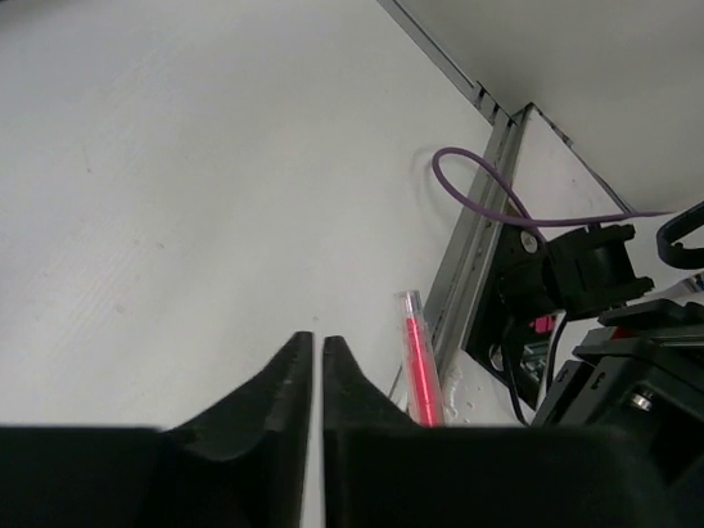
camera to pixel (8, 49) distance pls
Give it in mm.
about 325 millimetres
is pixel (465, 158) closer than 250 millimetres to the camera
Return a boolean.
false
Tell me the distance from the viewpoint to pixel (455, 299). Give it in mm.
about 511 millimetres
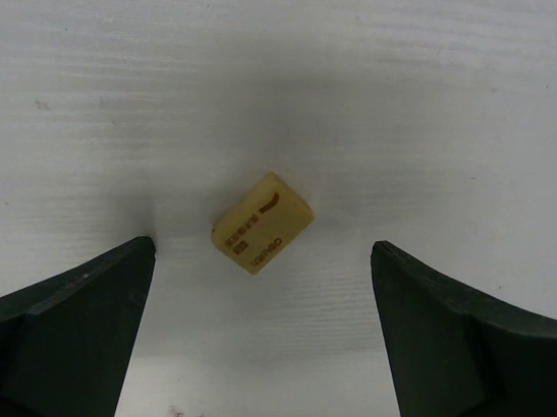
camera to pixel (301, 49) distance pls
Give it in mm.
about 127 millimetres
is pixel (179, 71) closer than 200 millimetres to the camera
Return a boolean.
true
Tell me the distance from the viewpoint to pixel (144, 339). Give it in mm.
about 168 millimetres
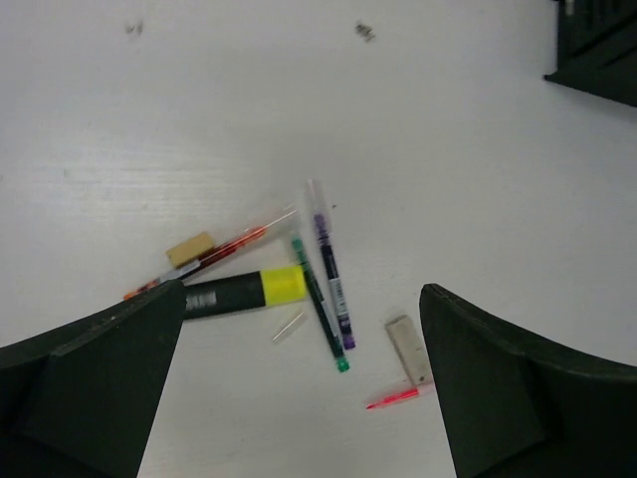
camera to pixel (571, 213) distance pls
Give it in mm.
about 393 millimetres
is pixel (543, 161) closer than 660 millimetres to the camera
Return a boolean.
true
Tell me the distance from the viewpoint to pixel (265, 98). Give it in mm.
about 325 millimetres
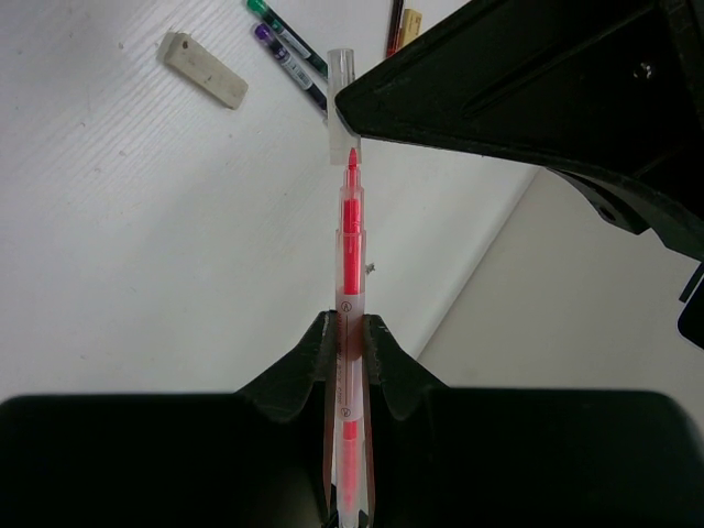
camera to pixel (426, 347) distance pls
Give it in mm.
about 710 millimetres
is pixel (464, 51) closer than 48 millimetres to the camera
Return a boolean.
false
Tell me the distance from the viewpoint to pixel (186, 167). Give it in mm.
about 295 millimetres
